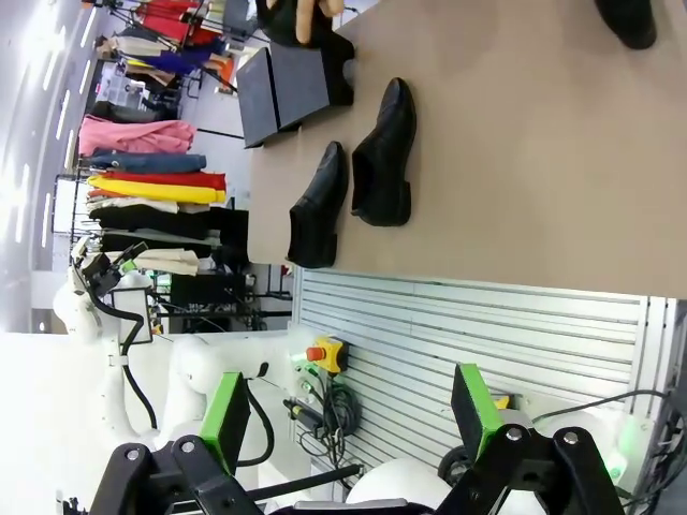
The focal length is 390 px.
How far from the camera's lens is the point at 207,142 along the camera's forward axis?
172.60 inches

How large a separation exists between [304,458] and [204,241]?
1.365 metres

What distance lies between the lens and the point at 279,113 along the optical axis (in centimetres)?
92.3

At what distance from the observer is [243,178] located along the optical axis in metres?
3.456

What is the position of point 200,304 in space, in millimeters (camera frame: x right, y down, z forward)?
(-1270, 344, 3315)

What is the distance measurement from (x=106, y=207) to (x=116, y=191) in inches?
3.95

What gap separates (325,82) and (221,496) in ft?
2.635

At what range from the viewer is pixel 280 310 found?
2.918 meters

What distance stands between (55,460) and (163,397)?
0.467m

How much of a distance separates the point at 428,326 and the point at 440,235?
259 mm

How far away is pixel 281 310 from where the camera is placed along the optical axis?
291.8 centimetres

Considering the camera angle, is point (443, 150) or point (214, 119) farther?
point (214, 119)

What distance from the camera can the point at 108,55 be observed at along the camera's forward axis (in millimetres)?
4262

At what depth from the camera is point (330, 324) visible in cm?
108.6

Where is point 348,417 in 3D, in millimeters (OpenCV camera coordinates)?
(14, 396, 964)

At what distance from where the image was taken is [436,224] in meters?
0.615

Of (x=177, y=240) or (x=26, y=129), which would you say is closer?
(x=177, y=240)

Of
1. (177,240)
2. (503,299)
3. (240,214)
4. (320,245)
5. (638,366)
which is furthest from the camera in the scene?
(240,214)

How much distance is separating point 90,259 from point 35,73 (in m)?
4.981

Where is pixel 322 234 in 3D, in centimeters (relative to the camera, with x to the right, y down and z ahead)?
(-4.2, -6.4, 80.0)

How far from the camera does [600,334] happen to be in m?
0.502

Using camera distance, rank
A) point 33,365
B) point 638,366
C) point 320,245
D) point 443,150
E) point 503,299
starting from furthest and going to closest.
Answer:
point 33,365
point 320,245
point 503,299
point 443,150
point 638,366
